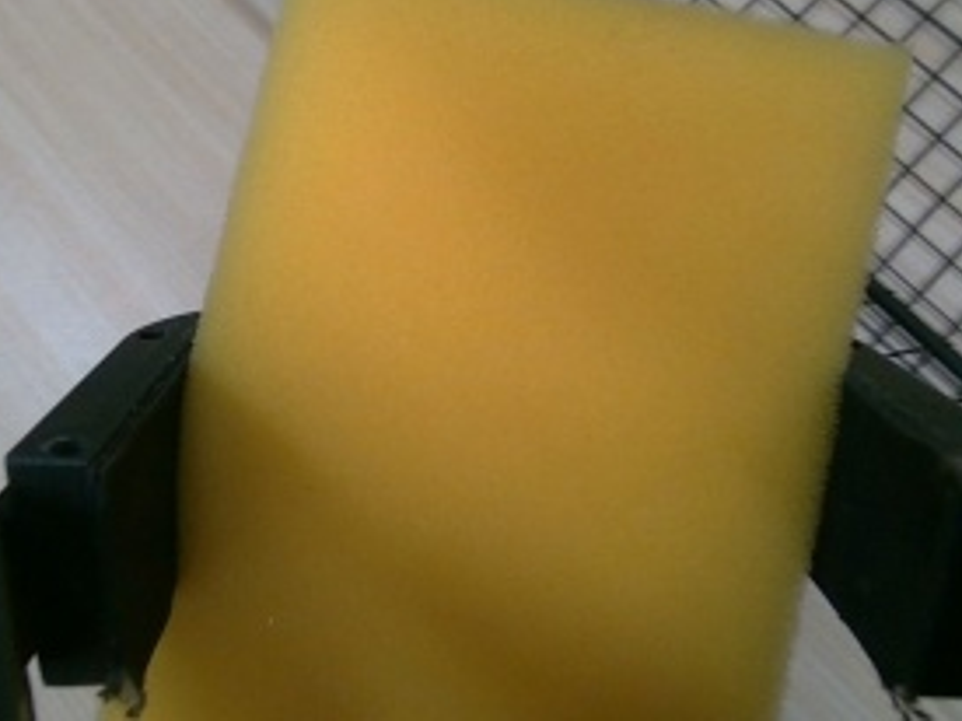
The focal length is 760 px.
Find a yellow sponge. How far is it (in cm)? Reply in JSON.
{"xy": [519, 355], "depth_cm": 7.6}
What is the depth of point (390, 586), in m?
0.078
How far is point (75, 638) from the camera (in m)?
0.068
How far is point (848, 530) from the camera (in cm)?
7.7
